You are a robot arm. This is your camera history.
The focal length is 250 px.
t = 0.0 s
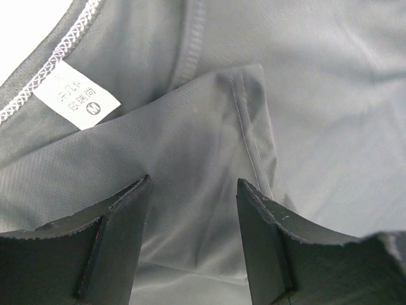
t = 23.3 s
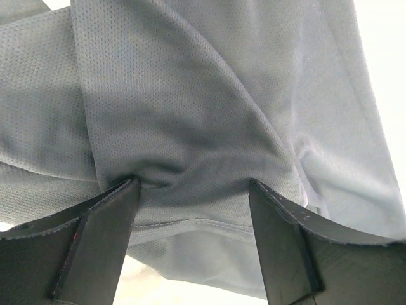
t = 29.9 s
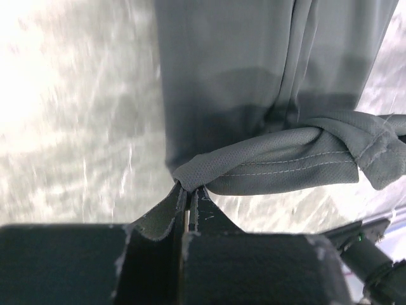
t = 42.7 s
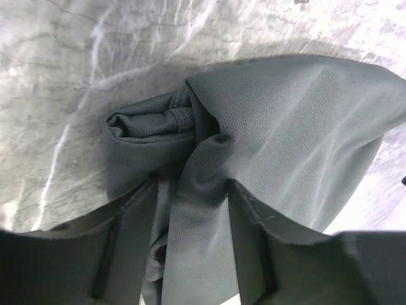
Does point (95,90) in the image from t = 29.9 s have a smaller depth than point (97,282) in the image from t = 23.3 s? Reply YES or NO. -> NO
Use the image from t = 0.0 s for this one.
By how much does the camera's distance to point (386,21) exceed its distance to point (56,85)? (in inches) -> 2
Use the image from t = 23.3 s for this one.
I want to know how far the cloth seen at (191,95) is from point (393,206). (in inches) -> 9
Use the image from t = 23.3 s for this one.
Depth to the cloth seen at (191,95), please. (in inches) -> 5
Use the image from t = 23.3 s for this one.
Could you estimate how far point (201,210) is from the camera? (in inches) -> 6
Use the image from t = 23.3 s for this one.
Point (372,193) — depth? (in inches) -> 8
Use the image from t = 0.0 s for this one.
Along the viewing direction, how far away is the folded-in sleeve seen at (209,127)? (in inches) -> 6
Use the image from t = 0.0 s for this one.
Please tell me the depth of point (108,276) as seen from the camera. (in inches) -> 3
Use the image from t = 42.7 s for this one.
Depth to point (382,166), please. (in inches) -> 15
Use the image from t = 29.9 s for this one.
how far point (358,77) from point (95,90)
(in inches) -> 9
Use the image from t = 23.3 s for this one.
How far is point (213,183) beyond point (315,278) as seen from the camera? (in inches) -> 3
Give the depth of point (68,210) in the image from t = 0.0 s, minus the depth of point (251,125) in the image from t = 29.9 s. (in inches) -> -3
